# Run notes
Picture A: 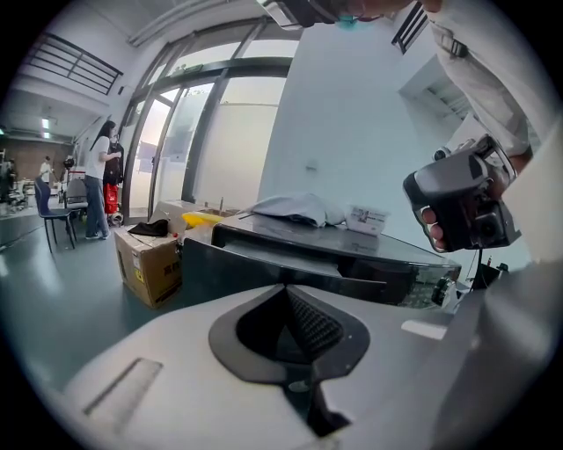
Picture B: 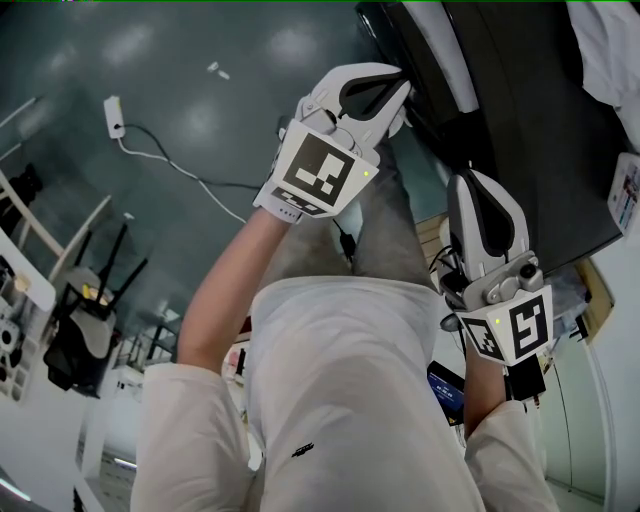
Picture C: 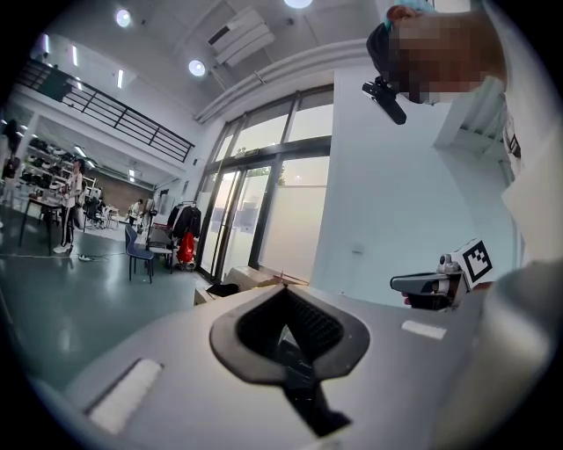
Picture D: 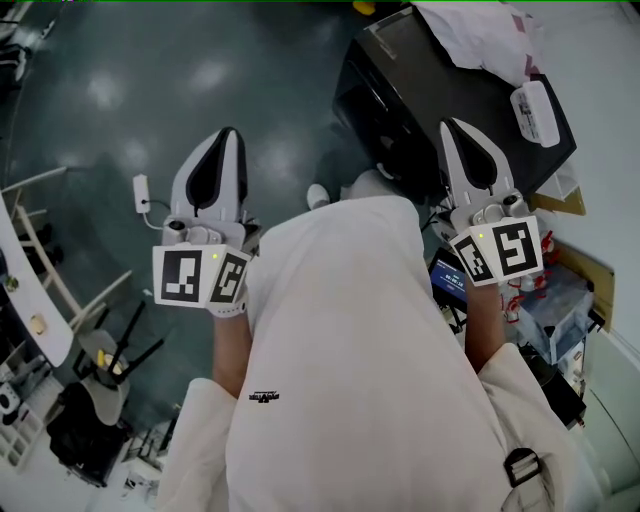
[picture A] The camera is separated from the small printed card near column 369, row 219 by 0.40 m.
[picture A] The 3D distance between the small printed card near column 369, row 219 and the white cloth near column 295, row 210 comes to 0.27 m.
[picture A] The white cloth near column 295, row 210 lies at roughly 0.34 m from the camera.
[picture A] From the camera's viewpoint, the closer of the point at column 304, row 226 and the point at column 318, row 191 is the point at column 304, row 226.
